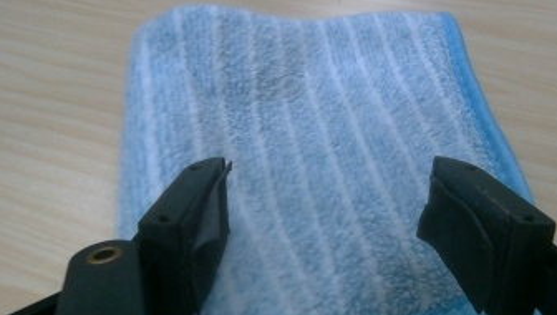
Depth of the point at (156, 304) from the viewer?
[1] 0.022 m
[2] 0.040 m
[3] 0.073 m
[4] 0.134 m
[3]
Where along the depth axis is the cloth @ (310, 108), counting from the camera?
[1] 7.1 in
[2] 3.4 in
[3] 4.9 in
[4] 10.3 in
[1]
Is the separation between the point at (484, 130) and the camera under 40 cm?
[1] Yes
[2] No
[1]
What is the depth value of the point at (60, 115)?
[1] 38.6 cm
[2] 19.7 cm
[2]
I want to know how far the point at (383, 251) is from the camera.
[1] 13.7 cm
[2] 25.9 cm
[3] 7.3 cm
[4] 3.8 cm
[1]
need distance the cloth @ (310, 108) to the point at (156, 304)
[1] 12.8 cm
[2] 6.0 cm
[1]
